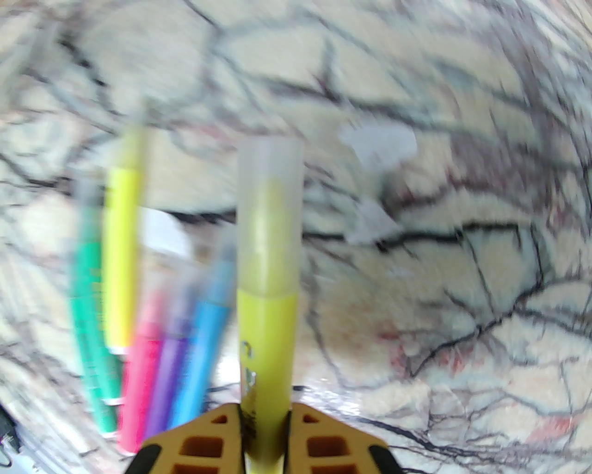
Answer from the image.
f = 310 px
(1) In terms of distance from the camera, by what margin does point (x=107, y=389) exceed point (x=474, y=165)? Tell me briefly.
Solution: 2.7 centimetres.
(2) In terms of distance from the camera, by what margin does point (x=85, y=400) exceed point (x=442, y=426)? Tell me briefly.
Solution: 4.6 centimetres.
(3) In terms of distance from the camera, by what margin does point (x=139, y=239) exceed point (x=343, y=186)? Tell me briefly.
Solution: 2.0 centimetres.
(4) Checking: how far is point (x=49, y=161) from my camera right now? Answer in a sentence.
Solution: I'd estimate 16.9 centimetres.
